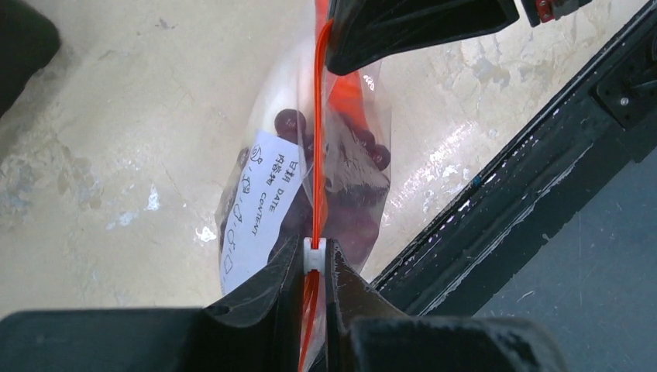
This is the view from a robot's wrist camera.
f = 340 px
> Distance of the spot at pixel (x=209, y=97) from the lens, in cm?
~36.7 centimetres.
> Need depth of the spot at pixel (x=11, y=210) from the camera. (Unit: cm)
~36.0 centimetres.
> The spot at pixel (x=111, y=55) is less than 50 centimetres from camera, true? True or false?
True.
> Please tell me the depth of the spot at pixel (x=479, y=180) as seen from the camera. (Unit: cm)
~40.5 centimetres.
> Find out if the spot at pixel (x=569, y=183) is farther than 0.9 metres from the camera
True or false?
False.
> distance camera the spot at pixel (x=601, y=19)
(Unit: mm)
~398 millimetres.
